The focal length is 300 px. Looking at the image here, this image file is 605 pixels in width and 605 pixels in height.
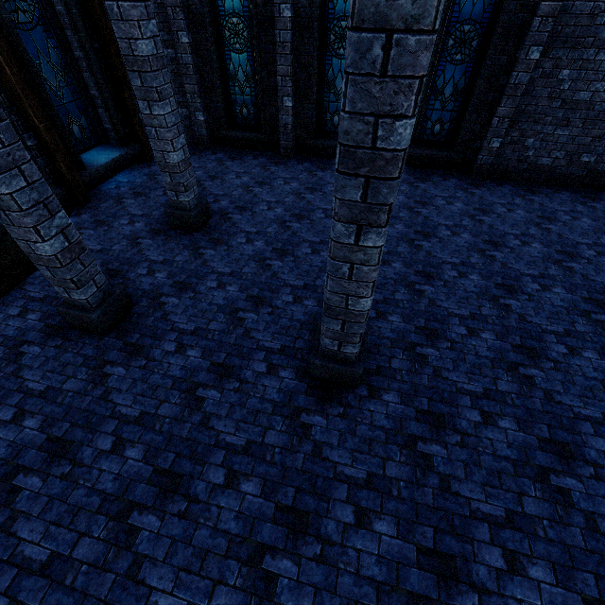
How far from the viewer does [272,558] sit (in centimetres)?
302

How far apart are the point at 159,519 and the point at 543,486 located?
14.1 ft

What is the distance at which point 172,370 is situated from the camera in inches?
176

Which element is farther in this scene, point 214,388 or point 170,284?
point 170,284

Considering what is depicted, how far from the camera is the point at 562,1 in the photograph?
6.39 m

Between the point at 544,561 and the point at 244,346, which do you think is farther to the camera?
the point at 244,346

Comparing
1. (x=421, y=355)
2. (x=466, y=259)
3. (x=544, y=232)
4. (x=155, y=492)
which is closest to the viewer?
(x=155, y=492)

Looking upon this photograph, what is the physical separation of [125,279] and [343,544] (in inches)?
219

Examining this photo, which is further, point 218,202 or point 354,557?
point 218,202

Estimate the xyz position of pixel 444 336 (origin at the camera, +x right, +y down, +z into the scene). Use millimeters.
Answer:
(2335, 551, 4965)

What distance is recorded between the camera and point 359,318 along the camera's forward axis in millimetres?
3340

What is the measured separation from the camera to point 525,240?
6.88 m

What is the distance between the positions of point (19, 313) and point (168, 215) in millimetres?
3246

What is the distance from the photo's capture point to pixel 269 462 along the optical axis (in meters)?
3.62

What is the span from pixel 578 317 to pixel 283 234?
580 cm

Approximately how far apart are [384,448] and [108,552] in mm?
3123

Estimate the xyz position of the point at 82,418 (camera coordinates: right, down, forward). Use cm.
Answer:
(-288, 152, 397)

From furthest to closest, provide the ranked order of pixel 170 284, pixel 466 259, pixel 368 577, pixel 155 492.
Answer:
pixel 466 259
pixel 170 284
pixel 155 492
pixel 368 577

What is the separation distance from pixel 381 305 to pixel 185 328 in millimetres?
3399

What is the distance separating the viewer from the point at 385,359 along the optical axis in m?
4.64

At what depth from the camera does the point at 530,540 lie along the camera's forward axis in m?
3.13

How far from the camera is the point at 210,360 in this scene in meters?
4.60

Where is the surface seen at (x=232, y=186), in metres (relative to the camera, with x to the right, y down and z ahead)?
(-2.00, -3.29, 8.59)
